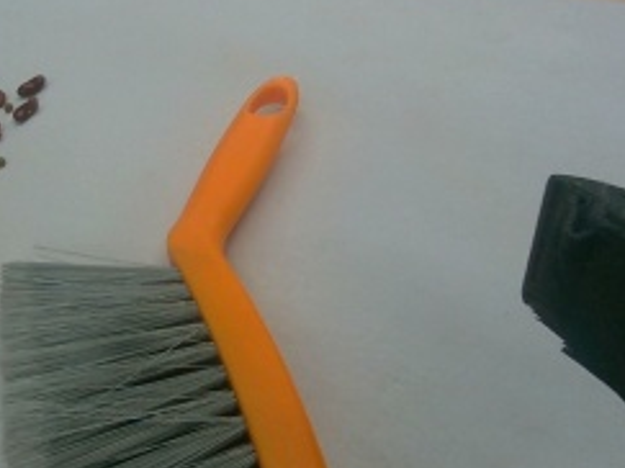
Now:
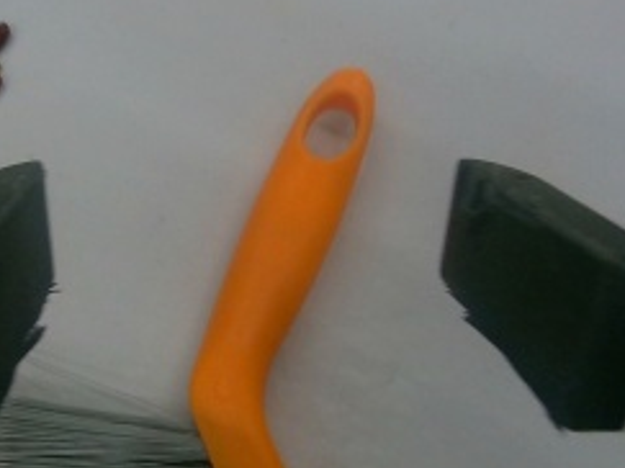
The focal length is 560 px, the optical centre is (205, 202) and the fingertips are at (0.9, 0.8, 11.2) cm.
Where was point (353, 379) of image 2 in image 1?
[294, 253]
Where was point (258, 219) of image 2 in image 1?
[219, 151]
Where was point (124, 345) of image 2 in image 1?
[121, 240]
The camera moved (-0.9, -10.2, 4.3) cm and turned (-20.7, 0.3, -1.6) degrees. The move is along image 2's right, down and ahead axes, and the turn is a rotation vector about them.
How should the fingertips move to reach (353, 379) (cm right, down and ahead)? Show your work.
Match in image 1: (294, 253)
Lens distortion: small
Without the rotation = (294, 253) rotated by (20.7, -0.3, 1.6) degrees = (295, 49)
Shift in y = 49 - 379 = -330 px
Pixels from centre = 49 - 202 = -153 px
Depth = (focal length * move down - pixels from centre * move ahead) / shift = (560 * (-10.2) - (-153) * 4.3) / (-330) = (-5712 - (-657.9)) / (-330) = -5054.1 / (-330) = 15.3 cm
Right of the camera = (x - centre x) * depth / focal length = (353 - 205) * 15.3 / 560 = 4.0 cm
Down from the camera = (y - centre y) * depth / focal length = (379 - 202) * 15.3 / 560 = 4.8 cm
From the fingertips = (right, down, depth) - fingertips = (4.0, 4.8, 15.3) - (0.9, 0.8, 11.2) = (3.1, 4.0, 4.1) cm
If I closed now, would that point be between the fingertips? no
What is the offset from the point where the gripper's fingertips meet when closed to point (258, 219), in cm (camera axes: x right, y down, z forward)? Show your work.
Match in image 1: (219, 151)
Lens distortion: small
Without the rotation = (219, 151) rotated by (20.7, -0.3, 1.6) degrees = (222, -69)
Shift in y = -69 - 219 = -288 px
Pixels from centre = -69 - 202 = -271 px
Depth = (focal length * move down - pixels from centre * move ahead) / shift = (560 * (-10.2) - (-271) * 4.3) / (-288) = (-5712 - (-1165.3)) / (-288) = -4546.7 / (-288) = 15.8 cm
Right of the camera = (x - centre x) * depth / focal length = (258 - 205) * 15.8 / 560 = 1.5 cm
Down from the camera = (y - centre y) * depth / focal length = (219 - 202) * 15.8 / 560 = 0.5 cm
From the fingertips = (right, down, depth) - fingertips = (1.5, 0.5, 15.8) - (0.9, 0.8, 11.2) = (0.6, -0.3, 4.6) cm
If I closed now, would that point be between the fingertips? no
